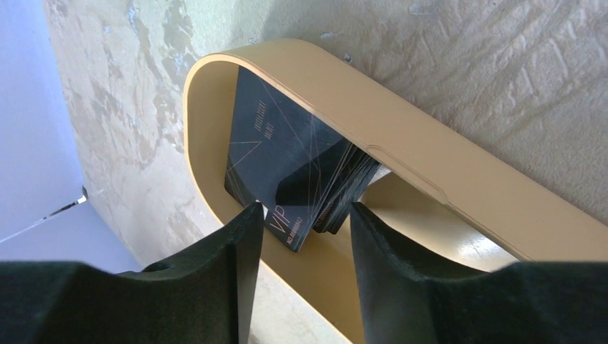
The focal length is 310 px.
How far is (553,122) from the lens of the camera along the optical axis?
9.4cm

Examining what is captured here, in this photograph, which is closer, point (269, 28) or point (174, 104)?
point (269, 28)

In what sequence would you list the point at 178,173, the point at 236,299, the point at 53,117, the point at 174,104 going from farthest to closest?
1. the point at 53,117
2. the point at 178,173
3. the point at 174,104
4. the point at 236,299

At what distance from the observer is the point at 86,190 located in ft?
2.082

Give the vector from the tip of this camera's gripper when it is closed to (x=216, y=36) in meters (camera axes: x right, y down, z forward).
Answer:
(-0.048, -0.091, 0.017)

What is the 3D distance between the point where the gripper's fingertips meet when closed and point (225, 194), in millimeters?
52

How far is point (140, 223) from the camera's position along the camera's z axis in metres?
0.459

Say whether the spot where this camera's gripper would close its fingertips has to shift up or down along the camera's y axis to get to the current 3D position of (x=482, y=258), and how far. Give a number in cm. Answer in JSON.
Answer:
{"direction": "down", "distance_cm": 1.9}

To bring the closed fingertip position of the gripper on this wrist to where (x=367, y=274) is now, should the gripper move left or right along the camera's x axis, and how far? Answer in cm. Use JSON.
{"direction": "right", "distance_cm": 2.1}

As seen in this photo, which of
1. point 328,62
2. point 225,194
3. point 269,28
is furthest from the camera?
point 225,194

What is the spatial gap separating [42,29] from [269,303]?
376 mm

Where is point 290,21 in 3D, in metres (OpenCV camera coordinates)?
(-0.009, -0.067, 0.134)

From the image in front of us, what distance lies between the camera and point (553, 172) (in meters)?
0.100

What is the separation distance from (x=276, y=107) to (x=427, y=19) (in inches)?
2.35

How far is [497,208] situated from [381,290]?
3.8 centimetres

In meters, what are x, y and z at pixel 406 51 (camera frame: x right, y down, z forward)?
(0.034, -0.045, 0.110)

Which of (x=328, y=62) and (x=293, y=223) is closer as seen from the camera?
(x=328, y=62)

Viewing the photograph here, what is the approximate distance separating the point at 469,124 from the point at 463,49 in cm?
2.5

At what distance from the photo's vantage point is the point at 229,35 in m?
0.160

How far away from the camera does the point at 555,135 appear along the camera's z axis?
95 millimetres

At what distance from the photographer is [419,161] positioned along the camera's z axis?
0.285 ft

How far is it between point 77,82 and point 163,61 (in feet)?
0.660

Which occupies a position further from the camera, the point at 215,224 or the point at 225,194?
the point at 215,224

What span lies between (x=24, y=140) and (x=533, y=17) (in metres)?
0.591

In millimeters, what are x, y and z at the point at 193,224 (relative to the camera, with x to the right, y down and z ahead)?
(-122, 49, 325)

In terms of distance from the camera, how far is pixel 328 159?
118 millimetres

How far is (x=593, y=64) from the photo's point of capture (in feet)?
0.271
